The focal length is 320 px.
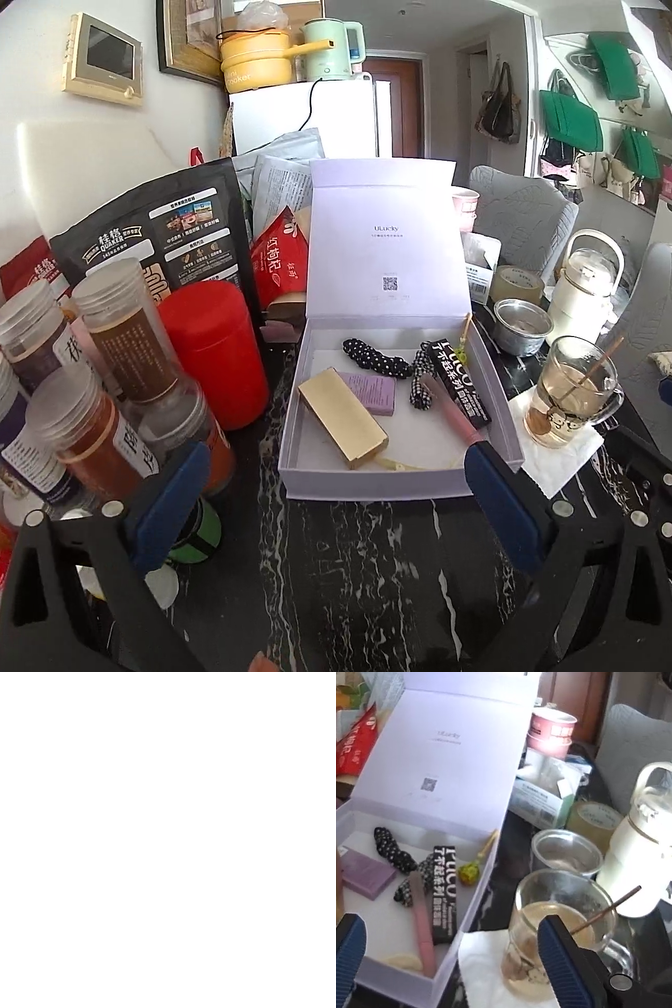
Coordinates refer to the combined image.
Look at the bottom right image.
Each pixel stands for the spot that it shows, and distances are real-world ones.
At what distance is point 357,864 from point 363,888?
4.2 cm

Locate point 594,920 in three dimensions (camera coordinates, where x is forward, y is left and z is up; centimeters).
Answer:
(25.6, -7.9, -6.7)

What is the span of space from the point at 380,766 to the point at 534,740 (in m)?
0.268

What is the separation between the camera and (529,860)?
1.538 ft

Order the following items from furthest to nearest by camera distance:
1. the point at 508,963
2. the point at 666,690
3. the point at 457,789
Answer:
the point at 666,690
the point at 457,789
the point at 508,963

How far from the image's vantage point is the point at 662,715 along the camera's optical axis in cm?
224.5

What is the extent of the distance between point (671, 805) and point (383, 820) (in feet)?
1.246

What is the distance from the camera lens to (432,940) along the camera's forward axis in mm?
296

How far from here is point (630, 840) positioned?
0.353 meters

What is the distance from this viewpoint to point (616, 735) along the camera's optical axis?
0.831 metres

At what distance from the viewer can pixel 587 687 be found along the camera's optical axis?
138.86 inches

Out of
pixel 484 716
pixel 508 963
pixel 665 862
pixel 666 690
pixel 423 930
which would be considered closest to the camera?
pixel 508 963

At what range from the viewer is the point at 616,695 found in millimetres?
3290

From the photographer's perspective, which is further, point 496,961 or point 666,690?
point 666,690

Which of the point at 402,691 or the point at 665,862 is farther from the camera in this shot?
the point at 402,691

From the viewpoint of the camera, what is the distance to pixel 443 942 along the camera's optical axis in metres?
0.309

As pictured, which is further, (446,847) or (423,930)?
(446,847)

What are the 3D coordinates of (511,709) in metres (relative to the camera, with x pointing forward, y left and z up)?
(0.467, -0.016, 0.205)

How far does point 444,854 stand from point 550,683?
382.4 cm

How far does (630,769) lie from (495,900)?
1.809 ft

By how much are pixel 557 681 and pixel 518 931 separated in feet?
12.944

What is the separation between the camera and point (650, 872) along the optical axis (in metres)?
0.345

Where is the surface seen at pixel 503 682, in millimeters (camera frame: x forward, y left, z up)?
(443, -7, 242)
